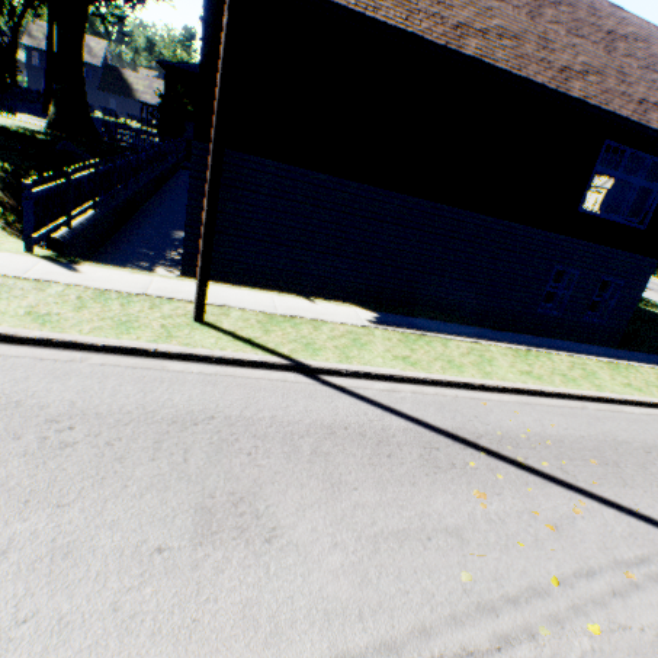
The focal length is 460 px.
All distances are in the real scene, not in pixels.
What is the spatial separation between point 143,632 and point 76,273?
7.00 meters

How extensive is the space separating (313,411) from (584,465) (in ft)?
12.5

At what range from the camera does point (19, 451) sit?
4.26m

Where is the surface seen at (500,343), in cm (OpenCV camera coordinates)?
(391, 36, 1022)

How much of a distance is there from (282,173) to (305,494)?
9526 millimetres

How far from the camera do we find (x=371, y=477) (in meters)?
4.83

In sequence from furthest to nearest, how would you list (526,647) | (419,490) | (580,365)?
1. (580,365)
2. (419,490)
3. (526,647)

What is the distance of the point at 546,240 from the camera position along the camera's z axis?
14.3 m

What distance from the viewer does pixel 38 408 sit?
4.89 metres

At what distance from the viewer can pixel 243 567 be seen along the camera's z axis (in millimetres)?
3477

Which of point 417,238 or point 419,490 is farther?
point 417,238

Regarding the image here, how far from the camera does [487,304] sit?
14699 millimetres

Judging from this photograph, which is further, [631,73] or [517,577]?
[631,73]

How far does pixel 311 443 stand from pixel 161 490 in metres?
1.68

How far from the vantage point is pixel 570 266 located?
1478 cm

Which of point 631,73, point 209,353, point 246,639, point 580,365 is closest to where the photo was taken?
point 246,639

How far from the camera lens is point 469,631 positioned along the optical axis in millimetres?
3252

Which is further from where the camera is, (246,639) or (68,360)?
(68,360)

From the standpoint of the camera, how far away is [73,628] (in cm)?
285

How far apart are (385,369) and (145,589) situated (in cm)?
487

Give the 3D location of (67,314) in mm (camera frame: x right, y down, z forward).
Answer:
(-3587, -159, 6862)

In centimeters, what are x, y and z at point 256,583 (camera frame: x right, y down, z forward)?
(-53, 189, 336)

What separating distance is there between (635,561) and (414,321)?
6.63 meters
